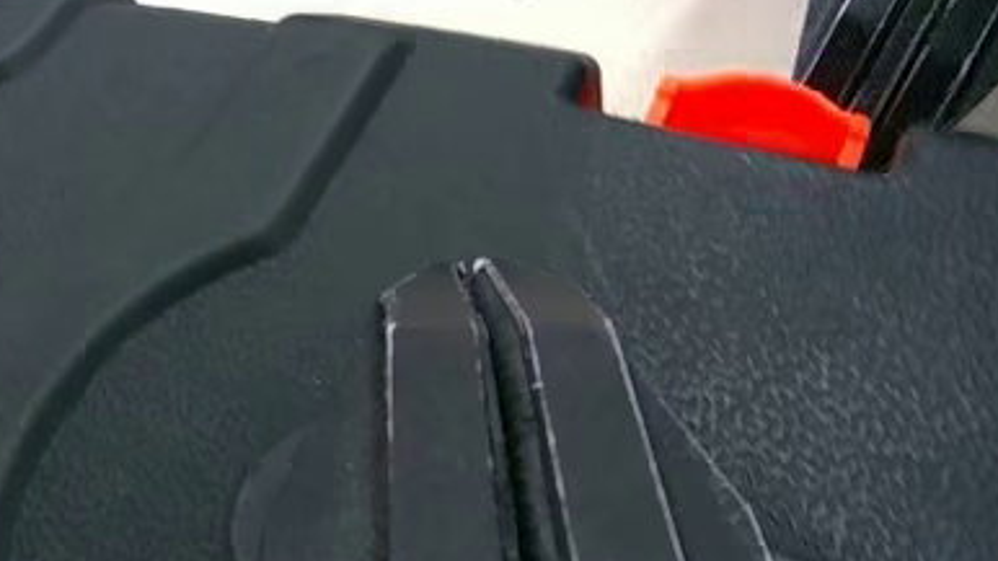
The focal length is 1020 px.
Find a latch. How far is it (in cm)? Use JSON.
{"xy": [758, 122], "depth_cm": 13.4}
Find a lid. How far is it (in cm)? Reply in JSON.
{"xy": [107, 368], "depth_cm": 11.2}
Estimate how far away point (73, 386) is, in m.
0.11
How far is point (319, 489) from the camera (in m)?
0.07
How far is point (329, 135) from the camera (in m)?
0.13
